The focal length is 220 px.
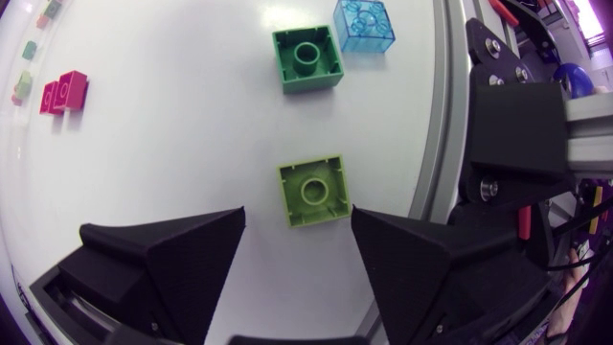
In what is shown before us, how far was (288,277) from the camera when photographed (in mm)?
123

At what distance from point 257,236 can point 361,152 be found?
3.16 inches

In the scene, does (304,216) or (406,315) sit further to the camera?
(304,216)

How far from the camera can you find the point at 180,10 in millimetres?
121

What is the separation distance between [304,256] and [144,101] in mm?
149

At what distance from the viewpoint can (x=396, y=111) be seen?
127mm

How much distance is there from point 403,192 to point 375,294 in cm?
7.4

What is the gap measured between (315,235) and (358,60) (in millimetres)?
113

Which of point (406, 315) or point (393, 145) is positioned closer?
point (406, 315)

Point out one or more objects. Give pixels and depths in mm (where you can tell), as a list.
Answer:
- light green duplo brick (313, 192): 108 mm
- dark green brick (306, 58): 113 mm
- clear blue brick (364, 27)

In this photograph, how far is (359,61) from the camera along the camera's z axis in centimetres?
12.7

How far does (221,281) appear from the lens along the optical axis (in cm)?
7.8

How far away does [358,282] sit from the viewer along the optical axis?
4.94 inches

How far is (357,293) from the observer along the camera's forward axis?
12.5cm

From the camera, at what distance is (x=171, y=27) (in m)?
0.121

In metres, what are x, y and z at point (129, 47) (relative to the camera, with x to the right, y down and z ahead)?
(-0.135, -0.088, 0.119)

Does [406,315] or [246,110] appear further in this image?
[246,110]

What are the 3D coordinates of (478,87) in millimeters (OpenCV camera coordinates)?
(99, -38, 84)
